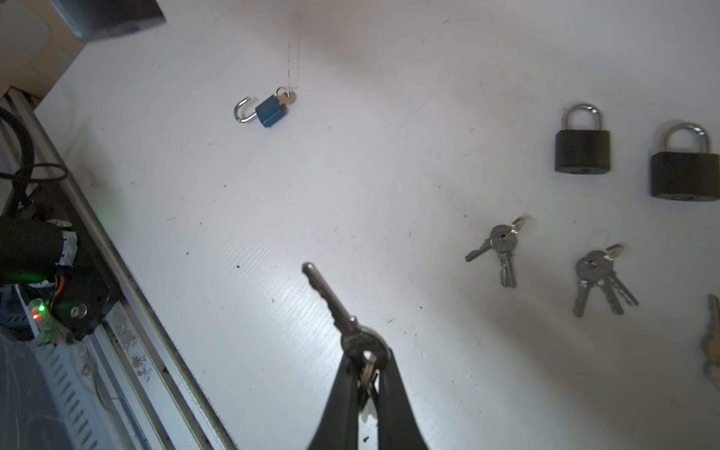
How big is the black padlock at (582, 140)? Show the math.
Physical size ≈ 5.7 cm
Edge pixels: (582, 103), (582, 174)
Size in pixels = 174 - 103 = 71 px
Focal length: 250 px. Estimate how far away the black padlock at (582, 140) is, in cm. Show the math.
Depth = focal length · physical size / size in pixels = 250 · 5.7 / 71 = 20.1 cm
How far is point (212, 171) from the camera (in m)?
0.272
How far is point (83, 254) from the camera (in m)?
0.275
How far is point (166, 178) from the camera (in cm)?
28.6
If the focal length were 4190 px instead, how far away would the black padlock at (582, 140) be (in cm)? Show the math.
Depth = focal length · physical size / size in pixels = 4190 · 5.7 / 71 = 336.4 cm
